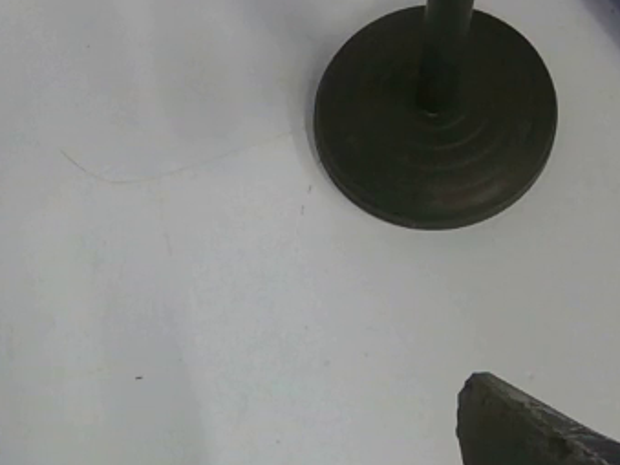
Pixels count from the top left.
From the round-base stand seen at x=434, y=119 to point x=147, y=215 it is 5.5 inches.
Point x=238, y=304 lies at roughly 14.1 inches from the camera.
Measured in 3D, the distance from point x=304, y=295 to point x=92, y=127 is 5.5 inches.
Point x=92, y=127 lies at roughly 15.6 inches from the camera.
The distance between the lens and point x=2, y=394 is 13.8 inches.
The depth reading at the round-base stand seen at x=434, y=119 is 14.2 inches.
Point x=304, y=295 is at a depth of 14.1 inches.
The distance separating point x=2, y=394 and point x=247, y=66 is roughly 7.8 inches.
